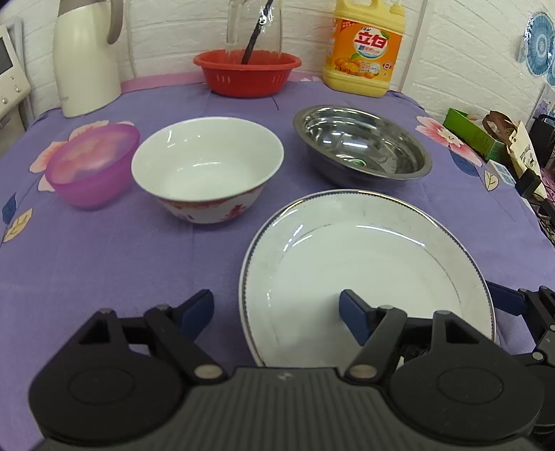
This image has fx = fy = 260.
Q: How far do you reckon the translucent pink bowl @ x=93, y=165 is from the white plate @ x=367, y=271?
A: 288 mm.
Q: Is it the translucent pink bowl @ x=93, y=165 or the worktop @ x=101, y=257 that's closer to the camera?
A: The worktop.
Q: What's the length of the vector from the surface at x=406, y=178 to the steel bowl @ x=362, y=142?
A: 96 mm.
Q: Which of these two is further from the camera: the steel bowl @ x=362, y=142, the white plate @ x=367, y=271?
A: The steel bowl.
